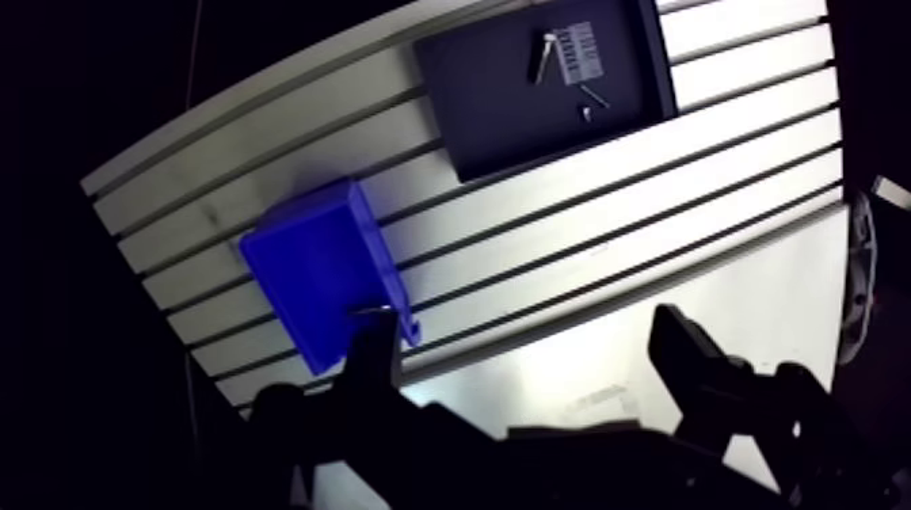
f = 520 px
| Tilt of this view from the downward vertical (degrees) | 26 |
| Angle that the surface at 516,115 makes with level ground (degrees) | 1 |
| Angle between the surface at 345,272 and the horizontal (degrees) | 1 |
